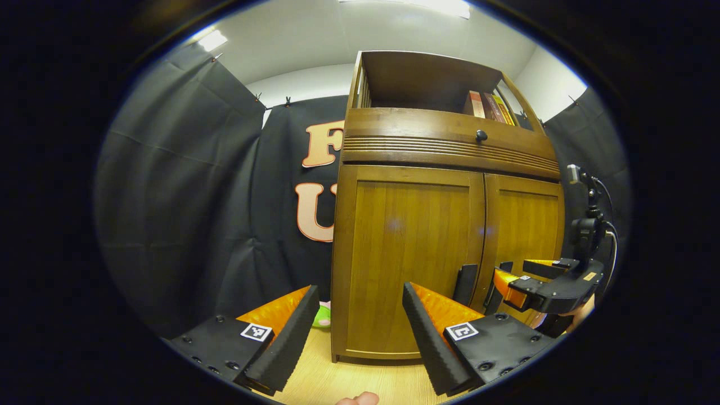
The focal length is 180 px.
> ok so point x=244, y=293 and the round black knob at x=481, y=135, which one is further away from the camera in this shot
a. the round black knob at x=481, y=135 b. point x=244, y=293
b.
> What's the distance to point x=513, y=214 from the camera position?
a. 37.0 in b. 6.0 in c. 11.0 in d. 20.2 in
c.
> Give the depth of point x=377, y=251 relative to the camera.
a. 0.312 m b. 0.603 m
a.
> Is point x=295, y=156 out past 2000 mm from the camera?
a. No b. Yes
a.
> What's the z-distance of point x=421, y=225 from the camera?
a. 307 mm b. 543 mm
a.
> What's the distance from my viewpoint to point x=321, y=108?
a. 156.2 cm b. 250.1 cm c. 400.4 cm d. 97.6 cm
d.
